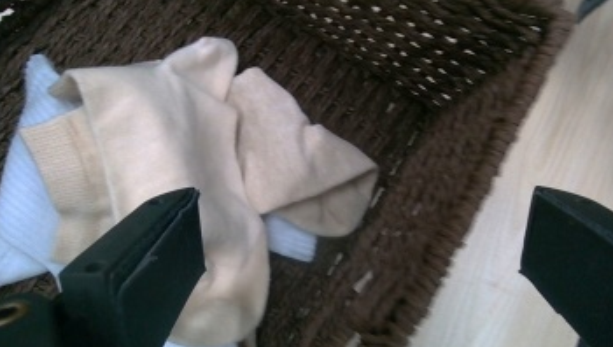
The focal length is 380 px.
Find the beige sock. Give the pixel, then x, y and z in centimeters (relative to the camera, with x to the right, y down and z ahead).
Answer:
(207,146), at (-5.1, -1.4, 20.0)

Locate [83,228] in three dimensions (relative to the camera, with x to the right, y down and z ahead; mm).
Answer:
(-103, 26, 179)

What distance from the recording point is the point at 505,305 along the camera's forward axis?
0.242 m

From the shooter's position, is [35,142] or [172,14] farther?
[172,14]

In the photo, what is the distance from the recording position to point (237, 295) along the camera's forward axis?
18.6 cm

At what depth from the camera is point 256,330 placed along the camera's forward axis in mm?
210

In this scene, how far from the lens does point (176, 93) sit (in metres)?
0.184

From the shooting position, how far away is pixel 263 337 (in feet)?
0.690

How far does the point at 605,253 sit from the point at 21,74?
281 millimetres

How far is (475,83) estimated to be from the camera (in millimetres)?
203

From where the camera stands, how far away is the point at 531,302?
24.5 centimetres

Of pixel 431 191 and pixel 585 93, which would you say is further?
pixel 585 93

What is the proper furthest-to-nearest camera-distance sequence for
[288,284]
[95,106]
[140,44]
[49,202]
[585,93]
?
[585,93] → [140,44] → [288,284] → [49,202] → [95,106]

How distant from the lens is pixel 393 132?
0.823ft

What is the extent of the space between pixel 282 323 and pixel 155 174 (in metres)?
0.109

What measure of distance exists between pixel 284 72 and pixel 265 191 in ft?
0.284

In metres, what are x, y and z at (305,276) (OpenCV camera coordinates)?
(0.000, 0.060, 0.221)

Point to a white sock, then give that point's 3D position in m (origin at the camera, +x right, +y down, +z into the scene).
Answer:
[7, 207], at (-0.139, 0.016, 0.183)

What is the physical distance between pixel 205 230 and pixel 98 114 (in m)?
0.065
